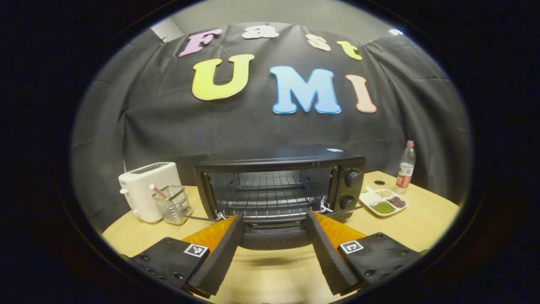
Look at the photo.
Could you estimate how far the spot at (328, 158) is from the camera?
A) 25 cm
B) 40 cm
A
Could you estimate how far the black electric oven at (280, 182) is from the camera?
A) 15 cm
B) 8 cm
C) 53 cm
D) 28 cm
C
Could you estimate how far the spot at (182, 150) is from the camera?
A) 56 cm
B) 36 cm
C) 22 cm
A
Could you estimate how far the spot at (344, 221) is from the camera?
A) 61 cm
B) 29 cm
B
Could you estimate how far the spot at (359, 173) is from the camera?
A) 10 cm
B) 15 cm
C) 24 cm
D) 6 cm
C
